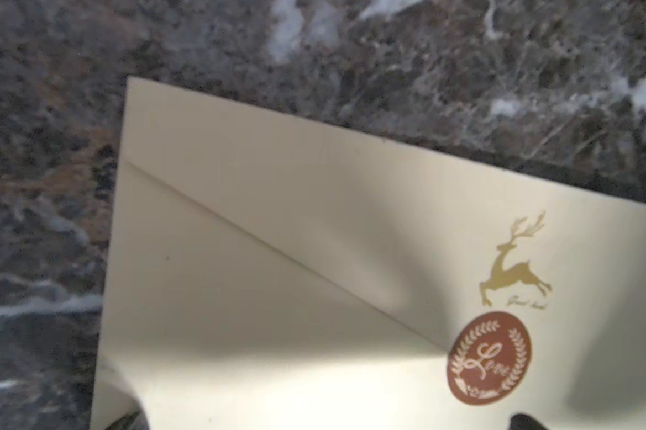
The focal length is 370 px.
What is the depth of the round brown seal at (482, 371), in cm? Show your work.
Physical span ≈ 3.0 cm
Edges: (465, 403), (513, 315)
Apparent span = sqrt((513 - 465)^2 + (403 - 315)^2) = 100 px
Distance = focal length * physical span / apparent span = 370 * 3.0 / 100 = 11.1 cm
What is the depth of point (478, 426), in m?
0.123
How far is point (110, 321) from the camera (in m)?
0.088
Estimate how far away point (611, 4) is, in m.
0.103
